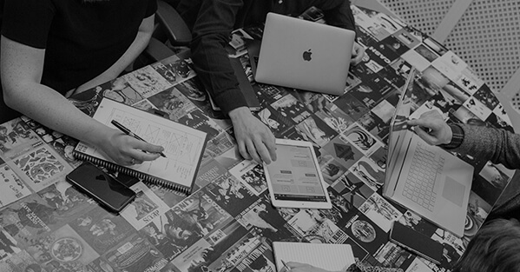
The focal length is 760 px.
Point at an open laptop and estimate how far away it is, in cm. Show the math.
Location: (424, 173)
Edge pixels: (395, 112), (457, 235)
Span in the image = √((457 − 395)² + (235 − 112)²) = 138 px
Physical span ≈ 37.5 cm
Distance from the camera = focal length × physical span ÷ span in the image = 760 × 37.5 ÷ 138 = 206.5 cm
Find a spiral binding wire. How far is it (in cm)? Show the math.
Location: (133, 173)
Edge pixels: (73, 153), (189, 191)
Span in the image = √((189 − 73)² + (191 − 153)²) = 122 px
Physical span ≈ 28.6 cm
Distance from the camera = focal length × physical span ÷ span in the image = 760 × 28.6 ÷ 122 = 178.2 cm
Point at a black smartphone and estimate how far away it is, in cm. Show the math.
Location: (101, 187)
Edge pixels: (72, 170), (128, 202)
Span in the image = √((128 − 72)² + (202 − 170)²) = 64 px
Physical span ≈ 14.7 cm
Distance from the camera = focal length × physical span ÷ span in the image = 760 × 14.7 ÷ 64 = 174.6 cm
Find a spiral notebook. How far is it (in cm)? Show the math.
Location: (152, 133)
Edge pixels: (93, 117), (199, 164)
Span in the image = √((199 − 93)² + (164 − 117)²) = 116 px
Physical span ≈ 28.3 cm
Distance from the camera = focal length × physical span ÷ span in the image = 760 × 28.3 ÷ 116 = 185.4 cm
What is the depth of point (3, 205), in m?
1.634
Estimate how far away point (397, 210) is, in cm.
196.7
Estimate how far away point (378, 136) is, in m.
2.139
